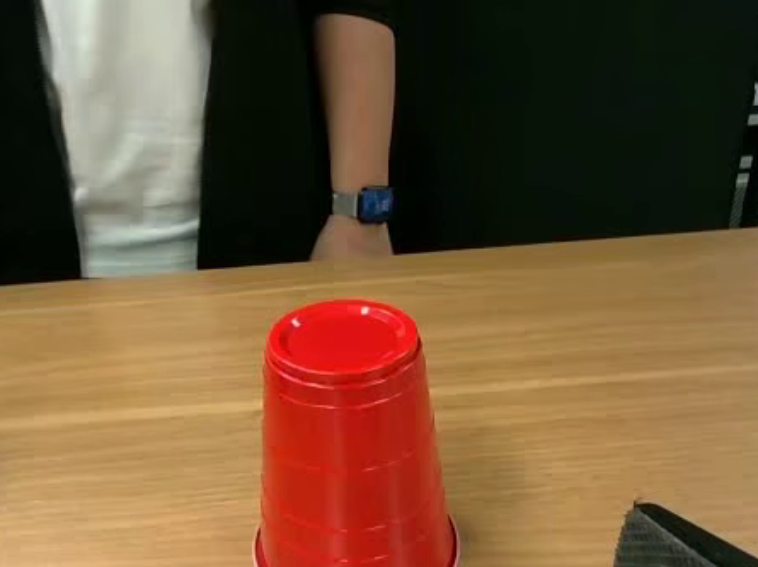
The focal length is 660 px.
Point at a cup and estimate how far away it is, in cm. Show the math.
Location: (358, 535)
Opposite edges: (263, 464), (438, 464)
Size in the image = 438 − 263 = 175 px
Actual size ≈ 7.2 cm
Depth = focal length × actual size / size in the image = 660 × 7.2 / 175 = 27.2 cm
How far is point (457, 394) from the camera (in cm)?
41.4
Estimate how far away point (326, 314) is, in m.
0.278
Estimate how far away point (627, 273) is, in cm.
54.6
